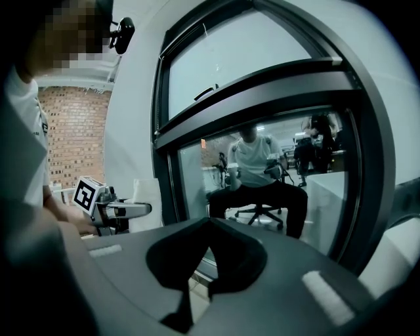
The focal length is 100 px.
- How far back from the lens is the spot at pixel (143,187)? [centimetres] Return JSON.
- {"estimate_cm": 21.4}
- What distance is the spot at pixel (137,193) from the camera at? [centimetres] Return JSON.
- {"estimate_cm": 20.5}
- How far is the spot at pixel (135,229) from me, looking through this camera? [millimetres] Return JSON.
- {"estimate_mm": 182}
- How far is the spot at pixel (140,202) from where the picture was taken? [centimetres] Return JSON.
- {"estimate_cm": 20.8}
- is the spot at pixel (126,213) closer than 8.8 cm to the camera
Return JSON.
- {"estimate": false}
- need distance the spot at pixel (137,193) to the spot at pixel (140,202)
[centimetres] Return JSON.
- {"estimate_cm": 2.5}
